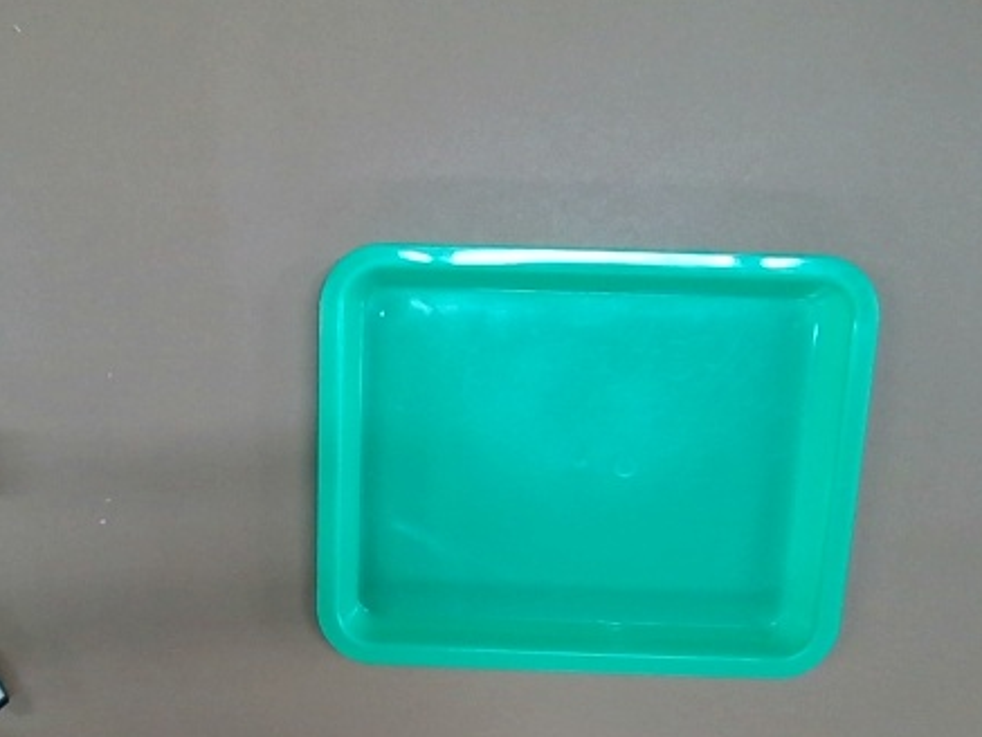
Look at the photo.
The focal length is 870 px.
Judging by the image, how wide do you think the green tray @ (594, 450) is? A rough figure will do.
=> 13 inches
